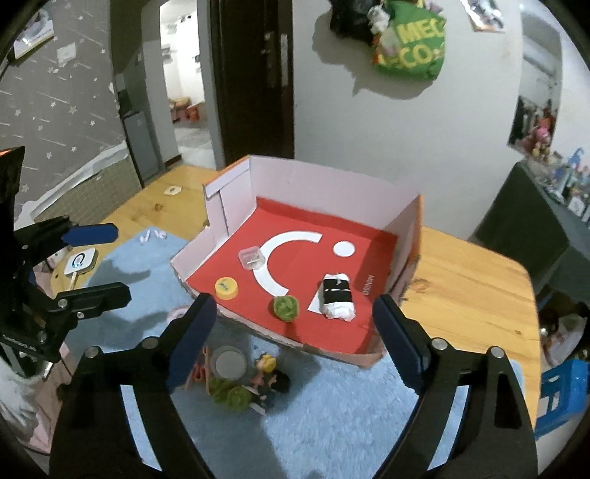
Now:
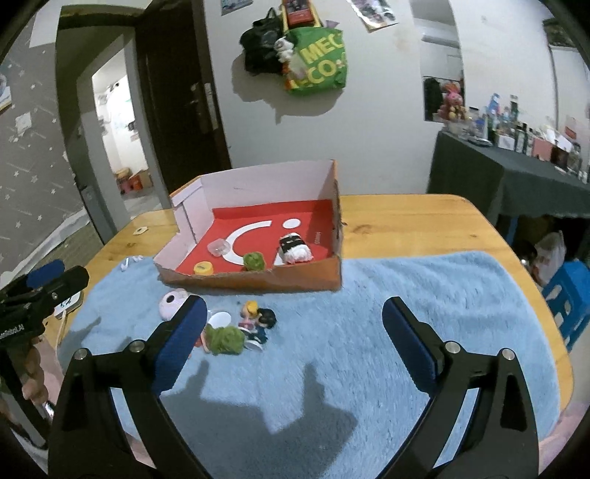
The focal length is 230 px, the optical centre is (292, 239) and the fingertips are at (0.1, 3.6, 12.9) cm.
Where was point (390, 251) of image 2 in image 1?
[437, 330]
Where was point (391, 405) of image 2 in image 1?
out of view
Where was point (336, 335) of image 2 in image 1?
[343, 421]
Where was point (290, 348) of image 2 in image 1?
[293, 420]
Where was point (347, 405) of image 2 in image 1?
out of view
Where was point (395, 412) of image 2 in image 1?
out of view
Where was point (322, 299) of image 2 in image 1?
[345, 377]
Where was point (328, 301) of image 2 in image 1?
[350, 381]
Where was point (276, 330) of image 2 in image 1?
[286, 398]
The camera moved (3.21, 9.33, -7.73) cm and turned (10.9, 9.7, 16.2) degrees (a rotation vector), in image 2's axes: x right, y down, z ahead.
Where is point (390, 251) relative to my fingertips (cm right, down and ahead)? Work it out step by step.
Same point in image 1: (437, 330)
Lens distortion: too large to triangulate
Estimated depth ≈ 32.4 cm
Right of the camera ≈ 14.7 cm
Down from the camera ≈ 1.9 cm
Offset = (right, down, depth) − fingertips = (14.7, 1.9, 32.4) − (0.1, 3.6, 12.9) = (14.6, -1.7, 19.5) cm
Is that point where the fingertips would close? no
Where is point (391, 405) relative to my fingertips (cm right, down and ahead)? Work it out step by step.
Same point in image 1: out of view, so can't triangulate
Estimated depth ≈ 14.6 cm
Right of the camera ≈ 8.5 cm
Down from the camera ≈ 14.4 cm
Offset = (right, down, depth) − fingertips = (8.5, 14.4, 14.6) − (0.1, 3.6, 12.9) = (8.4, 10.8, 1.7) cm
Is that point where the fingertips would close? no
